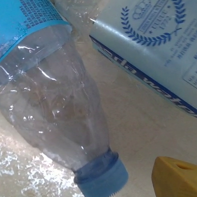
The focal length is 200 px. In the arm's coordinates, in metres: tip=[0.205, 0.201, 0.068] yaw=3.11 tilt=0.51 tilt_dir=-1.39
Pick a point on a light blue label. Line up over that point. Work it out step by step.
Light blue label: at (15, 20)
Spot straight below the gripper: (82, 141)
Gap right in the image ≈ -0.030 m
Gap up in the image ≈ 0.073 m
Image right, in the arm's axes = (cos(yaw), sin(yaw)) = (cos(3.11), sin(3.11)) = (-1.000, 0.032)
Image up, in the arm's axes = (-sin(yaw), cos(yaw)) = (-0.032, -1.000)
Move = gap right × image right + gap up × image up = -0.030 × (-1.000, 0.032) + 0.073 × (-0.032, -1.000) = (0.028, -0.074) m
New position = tip + move = (0.205, 0.201) + (0.028, -0.074) = (0.233, 0.127) m
Distance to move = √(0.028² + (-0.074)²) = 0.079 m
Lined up before the move (within 0.02 m)? 0.079 ≥ 0.02, so no
